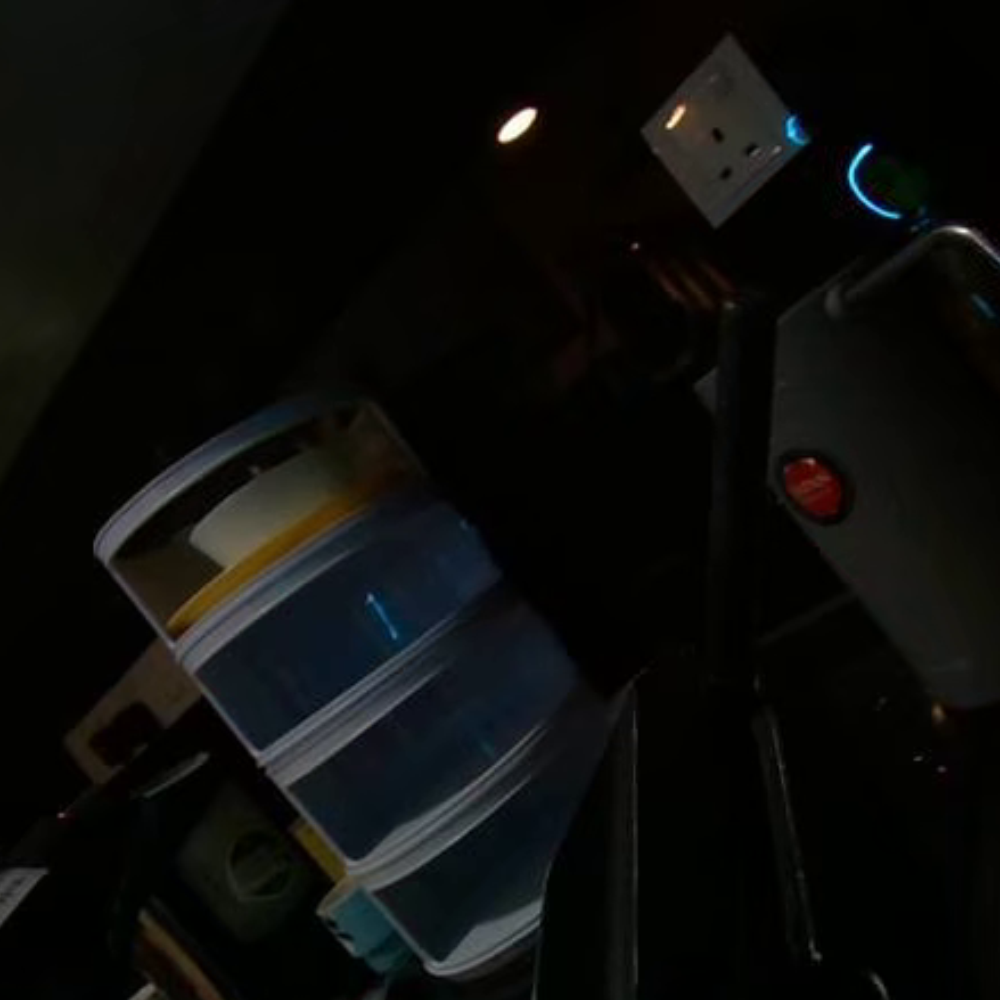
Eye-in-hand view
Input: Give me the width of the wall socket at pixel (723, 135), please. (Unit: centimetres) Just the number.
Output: 7.9
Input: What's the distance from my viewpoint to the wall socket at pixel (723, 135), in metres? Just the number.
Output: 0.575
